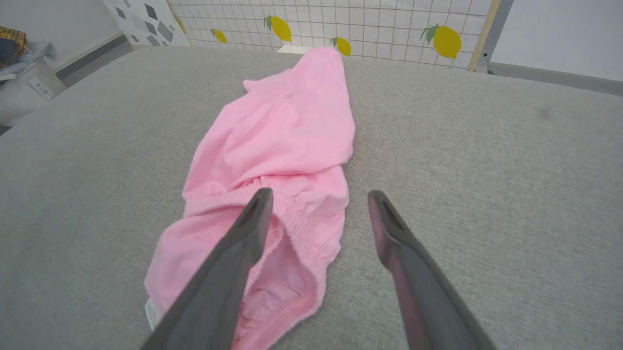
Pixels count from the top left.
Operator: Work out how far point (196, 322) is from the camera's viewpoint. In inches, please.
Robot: 2.2in
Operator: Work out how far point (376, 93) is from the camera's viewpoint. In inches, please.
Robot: 11.6in
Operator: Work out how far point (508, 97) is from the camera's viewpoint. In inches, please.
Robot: 10.6in
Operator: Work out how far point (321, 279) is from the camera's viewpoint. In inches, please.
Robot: 5.9in
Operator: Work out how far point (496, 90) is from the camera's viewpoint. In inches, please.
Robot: 11.0in
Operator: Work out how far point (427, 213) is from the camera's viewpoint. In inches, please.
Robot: 7.3in
